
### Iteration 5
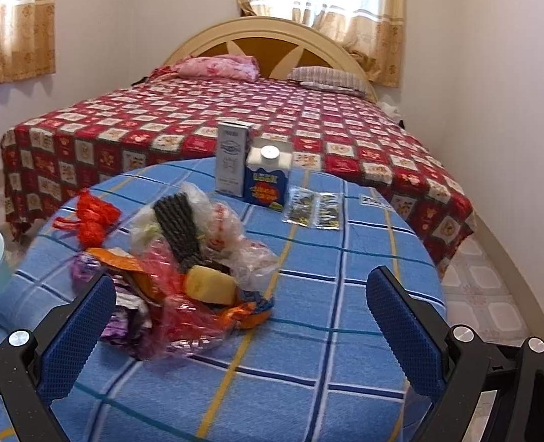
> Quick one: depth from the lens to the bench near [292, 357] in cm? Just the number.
27.4
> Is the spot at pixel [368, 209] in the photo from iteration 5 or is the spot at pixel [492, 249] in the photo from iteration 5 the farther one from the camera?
spot at pixel [492, 249] in the photo from iteration 5
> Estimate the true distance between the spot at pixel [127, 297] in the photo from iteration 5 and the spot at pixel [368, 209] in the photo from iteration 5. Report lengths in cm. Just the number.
43.0

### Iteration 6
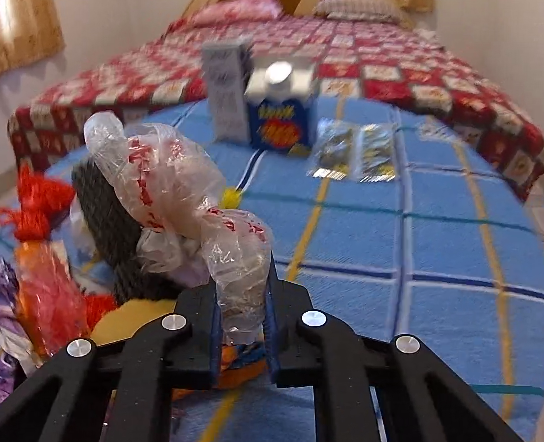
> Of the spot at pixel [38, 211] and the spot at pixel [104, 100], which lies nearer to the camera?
spot at pixel [38, 211]
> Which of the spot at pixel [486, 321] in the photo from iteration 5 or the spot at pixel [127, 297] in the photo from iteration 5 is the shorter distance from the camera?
spot at pixel [127, 297] in the photo from iteration 5
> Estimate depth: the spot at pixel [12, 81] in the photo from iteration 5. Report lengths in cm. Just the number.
134.1
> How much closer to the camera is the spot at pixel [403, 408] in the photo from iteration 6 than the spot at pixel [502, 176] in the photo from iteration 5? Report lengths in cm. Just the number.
148.8
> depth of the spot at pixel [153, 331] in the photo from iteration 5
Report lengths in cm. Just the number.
24.8
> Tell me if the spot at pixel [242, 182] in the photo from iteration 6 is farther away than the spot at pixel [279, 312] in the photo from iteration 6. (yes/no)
Yes
